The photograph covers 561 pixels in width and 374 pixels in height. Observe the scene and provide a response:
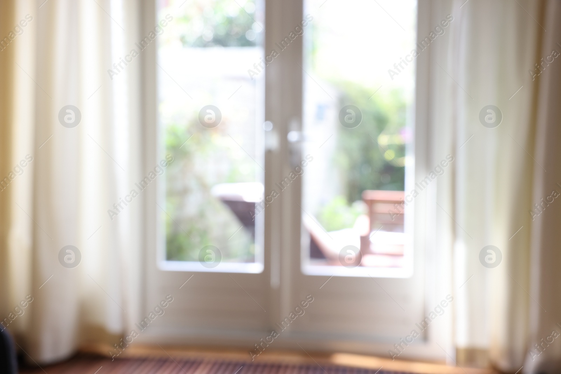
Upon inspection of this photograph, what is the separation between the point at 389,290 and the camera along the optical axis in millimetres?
2104

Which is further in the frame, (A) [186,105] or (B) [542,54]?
(A) [186,105]

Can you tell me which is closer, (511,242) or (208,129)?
(511,242)

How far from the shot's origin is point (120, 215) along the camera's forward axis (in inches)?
81.4

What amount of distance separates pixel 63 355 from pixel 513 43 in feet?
7.75

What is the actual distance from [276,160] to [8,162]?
1207 millimetres

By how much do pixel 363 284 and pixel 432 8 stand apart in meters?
1.31

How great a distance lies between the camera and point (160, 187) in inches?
86.9

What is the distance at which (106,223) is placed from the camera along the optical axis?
2061 mm

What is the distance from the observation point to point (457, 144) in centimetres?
187

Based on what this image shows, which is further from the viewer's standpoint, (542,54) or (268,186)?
(268,186)

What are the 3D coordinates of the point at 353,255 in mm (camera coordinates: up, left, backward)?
(-330, -357, -2137)

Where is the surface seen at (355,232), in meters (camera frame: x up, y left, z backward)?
(-0.22, -0.36, -2.14)

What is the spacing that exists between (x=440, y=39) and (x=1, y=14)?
193 cm

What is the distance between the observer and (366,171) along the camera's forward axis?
6.94ft

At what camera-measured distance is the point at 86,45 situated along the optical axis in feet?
6.58

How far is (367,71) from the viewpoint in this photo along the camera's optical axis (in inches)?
81.4

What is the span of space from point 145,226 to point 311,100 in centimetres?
104

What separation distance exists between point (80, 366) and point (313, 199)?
51.3 inches

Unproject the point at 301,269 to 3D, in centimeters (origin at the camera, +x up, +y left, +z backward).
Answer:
(-40, -10, -216)

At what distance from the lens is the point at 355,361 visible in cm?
202
